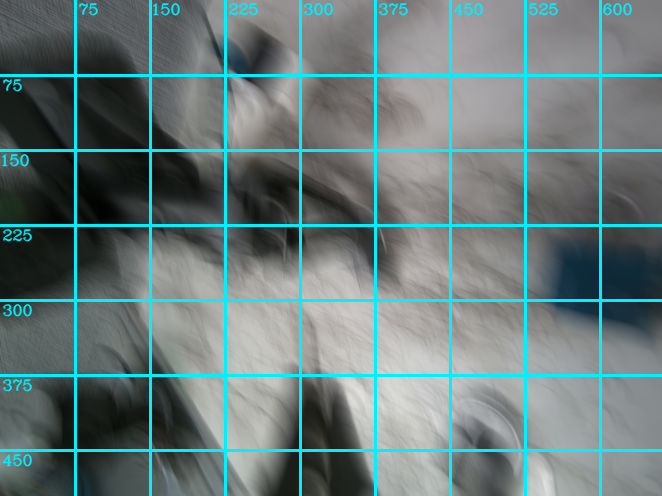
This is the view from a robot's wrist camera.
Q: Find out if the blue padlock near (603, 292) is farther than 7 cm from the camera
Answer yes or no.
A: yes
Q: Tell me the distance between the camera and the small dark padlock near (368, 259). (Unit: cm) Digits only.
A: 21.5
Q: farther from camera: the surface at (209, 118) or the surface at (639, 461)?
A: surface at (209, 118)
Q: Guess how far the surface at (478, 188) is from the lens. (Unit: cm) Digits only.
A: 19.0
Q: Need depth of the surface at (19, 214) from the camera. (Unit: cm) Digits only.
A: 16.9
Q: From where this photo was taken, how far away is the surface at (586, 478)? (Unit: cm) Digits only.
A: 14.7
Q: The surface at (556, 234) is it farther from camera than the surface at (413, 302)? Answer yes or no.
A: no
